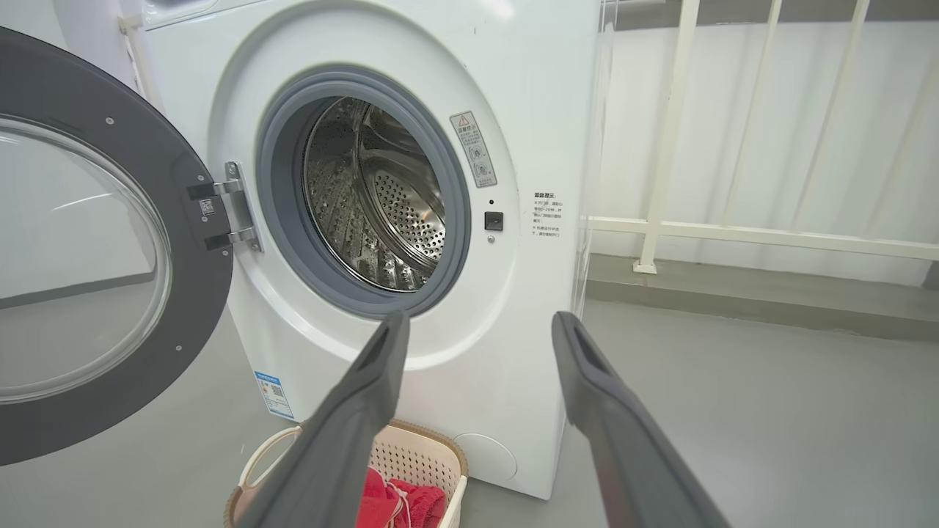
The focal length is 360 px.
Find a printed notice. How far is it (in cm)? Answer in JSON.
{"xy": [464, 122], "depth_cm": 38.7}
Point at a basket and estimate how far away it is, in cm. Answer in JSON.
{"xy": [419, 457], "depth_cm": 57.7}
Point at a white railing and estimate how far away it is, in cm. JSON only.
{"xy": [650, 226], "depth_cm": 120.3}
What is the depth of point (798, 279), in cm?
115.3
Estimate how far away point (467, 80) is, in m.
0.365
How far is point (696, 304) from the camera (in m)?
1.122
